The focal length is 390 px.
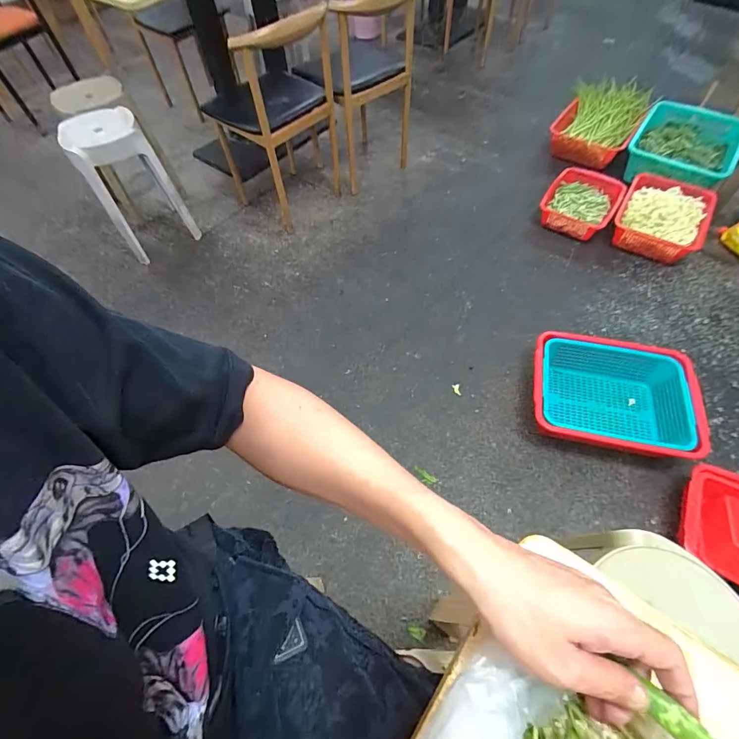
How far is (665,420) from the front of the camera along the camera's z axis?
1.082 metres

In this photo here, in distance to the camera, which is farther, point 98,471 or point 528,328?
point 528,328

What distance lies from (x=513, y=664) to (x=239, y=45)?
1.593m

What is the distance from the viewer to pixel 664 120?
5.770 feet

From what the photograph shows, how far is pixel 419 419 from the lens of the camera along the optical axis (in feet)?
3.952

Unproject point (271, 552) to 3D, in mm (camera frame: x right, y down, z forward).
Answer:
(-130, 241, 516)

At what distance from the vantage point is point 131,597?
0.303 metres

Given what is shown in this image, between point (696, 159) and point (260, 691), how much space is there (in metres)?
2.425

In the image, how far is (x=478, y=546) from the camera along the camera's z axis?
0.259 m

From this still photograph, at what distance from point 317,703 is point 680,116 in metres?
2.498

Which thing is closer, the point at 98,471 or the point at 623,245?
the point at 98,471

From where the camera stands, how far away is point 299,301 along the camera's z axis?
147.8cm

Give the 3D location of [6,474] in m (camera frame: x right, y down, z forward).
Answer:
(-0.172, 0.050, 0.185)

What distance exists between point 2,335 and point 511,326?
1.406m

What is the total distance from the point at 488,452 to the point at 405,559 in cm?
38.2

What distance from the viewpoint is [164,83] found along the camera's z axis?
2.195 meters

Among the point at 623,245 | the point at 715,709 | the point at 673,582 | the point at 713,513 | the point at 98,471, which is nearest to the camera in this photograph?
the point at 98,471

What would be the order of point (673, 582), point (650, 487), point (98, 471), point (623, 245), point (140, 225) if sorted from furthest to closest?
point (140, 225), point (623, 245), point (650, 487), point (673, 582), point (98, 471)

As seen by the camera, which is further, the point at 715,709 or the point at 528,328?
the point at 528,328

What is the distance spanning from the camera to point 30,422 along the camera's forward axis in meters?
0.197

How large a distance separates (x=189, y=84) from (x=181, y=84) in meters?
0.086

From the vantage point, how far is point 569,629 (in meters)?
0.231

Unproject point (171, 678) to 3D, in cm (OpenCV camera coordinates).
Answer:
(-16.2, 25.3, 31.9)
